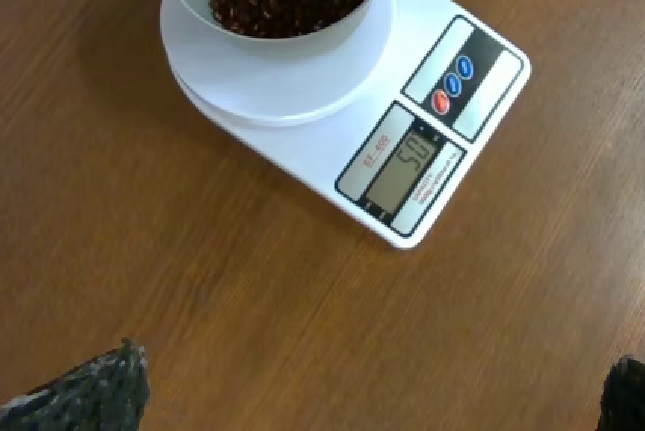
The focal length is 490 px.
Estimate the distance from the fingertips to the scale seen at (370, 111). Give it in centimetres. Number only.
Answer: 23
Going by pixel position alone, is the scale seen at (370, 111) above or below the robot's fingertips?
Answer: above
